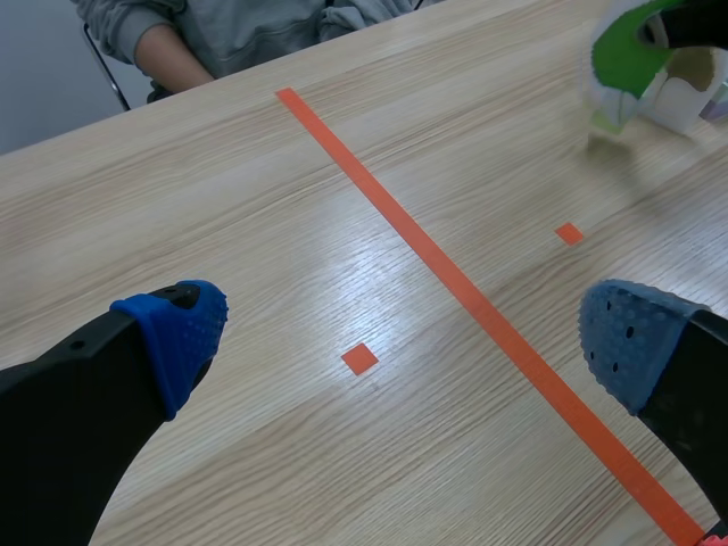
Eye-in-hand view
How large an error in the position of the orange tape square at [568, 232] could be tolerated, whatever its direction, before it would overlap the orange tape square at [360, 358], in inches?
7.5
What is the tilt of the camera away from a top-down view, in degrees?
33
